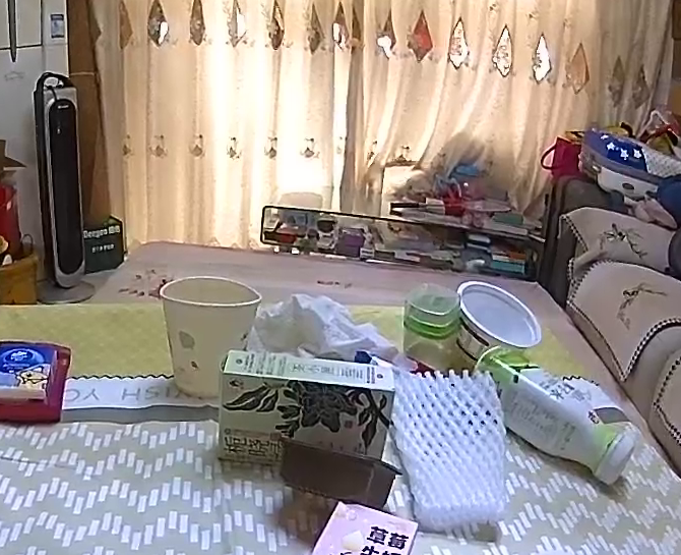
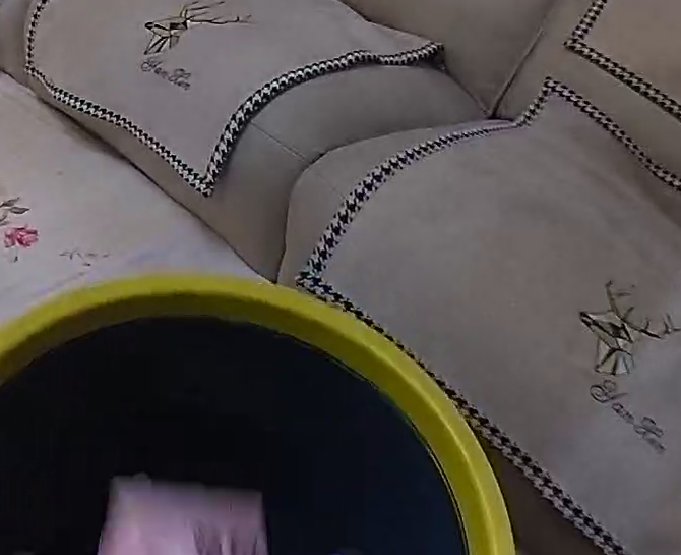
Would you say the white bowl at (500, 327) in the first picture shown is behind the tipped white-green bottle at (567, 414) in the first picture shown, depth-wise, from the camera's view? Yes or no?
yes
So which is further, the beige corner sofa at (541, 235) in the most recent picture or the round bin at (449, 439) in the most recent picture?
beige corner sofa
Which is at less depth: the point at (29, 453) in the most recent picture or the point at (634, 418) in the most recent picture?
point at (29, 453) in the most recent picture
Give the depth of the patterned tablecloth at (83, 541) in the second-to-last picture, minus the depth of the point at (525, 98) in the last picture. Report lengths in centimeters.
-82.0
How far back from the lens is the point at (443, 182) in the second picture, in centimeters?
78.4
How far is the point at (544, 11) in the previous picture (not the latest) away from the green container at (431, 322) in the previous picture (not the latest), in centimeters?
275.1
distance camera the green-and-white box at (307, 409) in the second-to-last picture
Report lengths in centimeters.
41.1
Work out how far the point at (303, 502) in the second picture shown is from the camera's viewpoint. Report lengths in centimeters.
31.1
